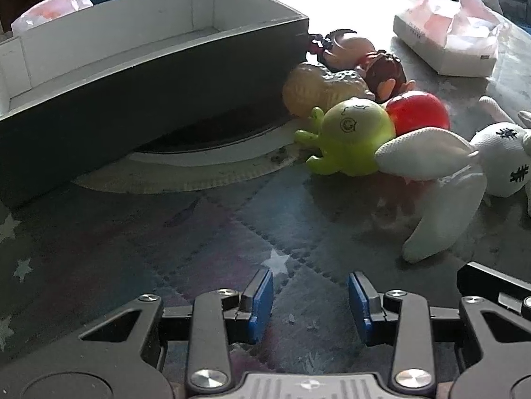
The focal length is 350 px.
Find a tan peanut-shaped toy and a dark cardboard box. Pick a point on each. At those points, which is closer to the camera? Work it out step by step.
Tan peanut-shaped toy: at (322, 87), depth: about 25.7 cm
Dark cardboard box: at (121, 91), depth: about 20.1 cm
Comparison: 20.1 < 25.7
Closer: dark cardboard box
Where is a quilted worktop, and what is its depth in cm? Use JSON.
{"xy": [197, 239], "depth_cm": 19.5}
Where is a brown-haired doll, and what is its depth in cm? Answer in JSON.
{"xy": [376, 63], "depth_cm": 26.6}
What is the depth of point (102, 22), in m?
0.304
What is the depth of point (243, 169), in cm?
23.7
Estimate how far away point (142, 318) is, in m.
0.079
